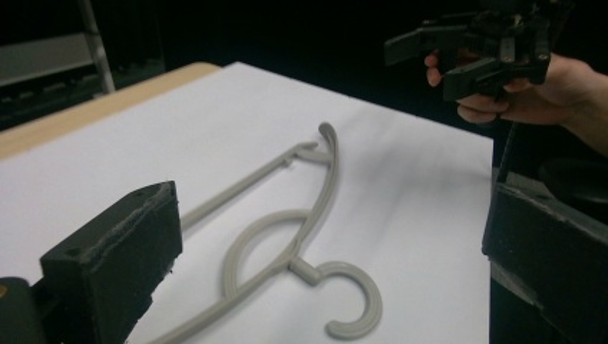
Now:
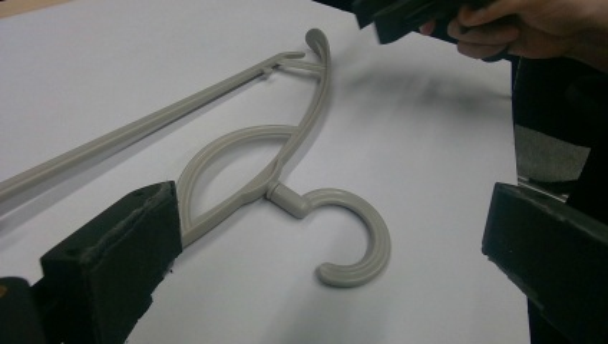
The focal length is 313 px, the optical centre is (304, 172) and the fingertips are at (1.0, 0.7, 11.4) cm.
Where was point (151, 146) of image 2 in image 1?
[204, 229]
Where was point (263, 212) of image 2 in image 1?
[287, 281]
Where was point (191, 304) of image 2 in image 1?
out of view
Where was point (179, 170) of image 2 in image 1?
[225, 248]
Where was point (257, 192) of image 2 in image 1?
[283, 265]
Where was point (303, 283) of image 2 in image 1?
[315, 336]
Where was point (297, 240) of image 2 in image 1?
[312, 303]
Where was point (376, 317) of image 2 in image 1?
out of view
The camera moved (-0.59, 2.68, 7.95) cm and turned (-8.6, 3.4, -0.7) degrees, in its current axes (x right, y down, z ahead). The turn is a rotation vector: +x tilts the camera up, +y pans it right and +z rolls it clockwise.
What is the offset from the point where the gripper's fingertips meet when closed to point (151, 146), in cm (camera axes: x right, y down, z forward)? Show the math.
Match in image 1: (204, 229)
Lens distortion: small
With the camera's turn undone = (204, 229) rotated by (8.6, -3.4, 0.7) degrees = (184, 181)
Parallax in y = 181 − 146 = 35 px
Pixels from centre = 181 − 172 = 9 px
Depth = (focal length × move down − pixels from centre × move ahead) / parallax = (313 × 2.68 − 9 × 7.95) / 35 = (838.84 − 71.55) / 35 = 767.29 / 35 = 21.9 cm
Right of the camera = (x − centre x) × depth / focal length = (151 − 304) × 21.9 / 313 = -10.7 cm
Down from the camera = (y − centre y) × depth / focal length = (146 − 172) × 21.9 / 313 = -1.8 cm
Offset = (right, down, depth) − fingertips = (-10.7, -1.8, 21.9) − (1.0, 0.7, 11.4) = (-11.7, -2.5, 10.5) cm
Between the fingers? no
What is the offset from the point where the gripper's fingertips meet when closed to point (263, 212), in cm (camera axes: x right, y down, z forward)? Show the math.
Match in image 1: (287, 281)
Lens distortion: small
With the camera's turn undone = (287, 281) rotated by (8.6, -3.4, 0.7) degrees = (268, 231)
Parallax in y = 231 − 212 = 19 px
Pixels from centre = 231 − 172 = 59 px
Depth = (focal length × move down − pixels from centre × move ahead) / parallax = (313 × 2.68 − 59 × 7.95) / 19 = (838.84 − 469.05) / 19 = 369.79 / 19 = 19.5 cm
Right of the camera = (x − centre x) × depth / focal length = (263 − 304) × 19.5 / 313 = -2.6 cm
Down from the camera = (y − centre y) × depth / focal length = (212 − 172) × 19.5 / 313 = 2.5 cm
Offset = (right, down, depth) − fingertips = (-2.6, 2.5, 19.5) − (1.0, 0.7, 11.4) = (-3.6, 1.8, 8.1) cm
Between the fingers? no
